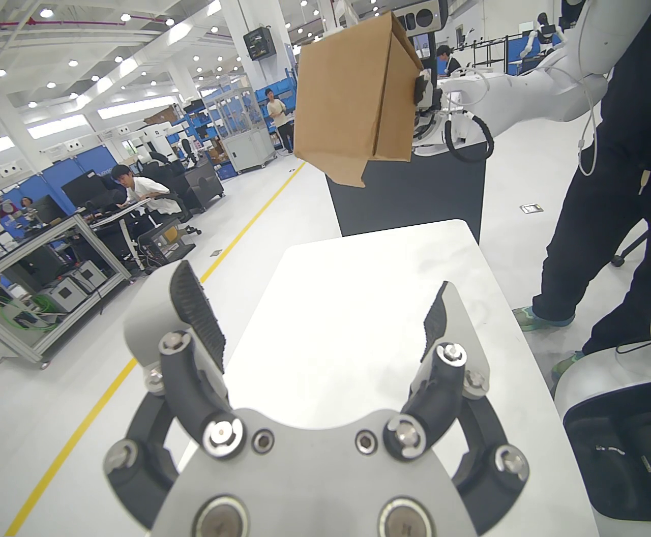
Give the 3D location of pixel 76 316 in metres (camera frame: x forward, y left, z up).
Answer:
(2.240, 2.361, -0.435)

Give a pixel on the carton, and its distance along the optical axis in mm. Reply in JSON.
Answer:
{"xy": [351, 102], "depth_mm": 176}

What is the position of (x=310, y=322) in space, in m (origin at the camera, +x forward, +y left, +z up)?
(0.587, 0.018, -0.121)

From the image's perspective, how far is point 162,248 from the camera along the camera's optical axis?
2739 mm

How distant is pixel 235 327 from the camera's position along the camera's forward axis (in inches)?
66.59

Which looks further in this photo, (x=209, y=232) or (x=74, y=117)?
(x=74, y=117)

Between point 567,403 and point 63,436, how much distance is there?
247.5cm

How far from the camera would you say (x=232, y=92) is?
5.26m

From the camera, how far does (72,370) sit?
185.0 cm

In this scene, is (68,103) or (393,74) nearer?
(393,74)

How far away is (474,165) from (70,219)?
337.1cm

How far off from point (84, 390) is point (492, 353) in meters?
2.44

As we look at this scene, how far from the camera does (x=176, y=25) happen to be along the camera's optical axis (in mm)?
5210

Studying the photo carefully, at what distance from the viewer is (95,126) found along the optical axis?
557.7cm

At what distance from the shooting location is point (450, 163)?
1073mm

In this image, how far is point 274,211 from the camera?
321.0 centimetres

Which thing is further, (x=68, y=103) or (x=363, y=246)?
(x=68, y=103)

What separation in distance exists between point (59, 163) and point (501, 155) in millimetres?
8207
